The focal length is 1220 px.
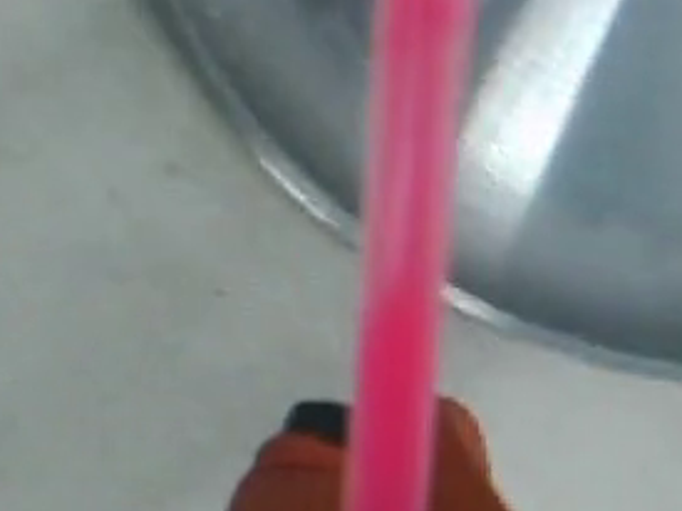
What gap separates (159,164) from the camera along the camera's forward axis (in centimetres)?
22.2

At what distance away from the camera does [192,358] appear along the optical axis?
220 millimetres

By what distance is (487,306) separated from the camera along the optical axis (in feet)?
0.716

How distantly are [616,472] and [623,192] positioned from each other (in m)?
0.052

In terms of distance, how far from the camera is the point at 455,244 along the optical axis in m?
0.221

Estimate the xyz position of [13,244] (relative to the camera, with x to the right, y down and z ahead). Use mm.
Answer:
(-57, -2, 217)

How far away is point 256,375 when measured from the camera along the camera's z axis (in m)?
0.221

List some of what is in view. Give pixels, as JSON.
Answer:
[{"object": "stick", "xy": [417, 120]}]

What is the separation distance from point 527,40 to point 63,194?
0.298 feet

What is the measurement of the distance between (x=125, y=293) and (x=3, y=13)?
5.5cm

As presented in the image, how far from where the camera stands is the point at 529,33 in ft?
0.757

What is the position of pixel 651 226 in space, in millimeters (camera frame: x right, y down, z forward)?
(59, -5, 229)

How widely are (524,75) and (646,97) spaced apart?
0.024 metres

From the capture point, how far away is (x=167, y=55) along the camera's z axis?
22.3 centimetres

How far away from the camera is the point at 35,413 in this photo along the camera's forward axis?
21.6cm
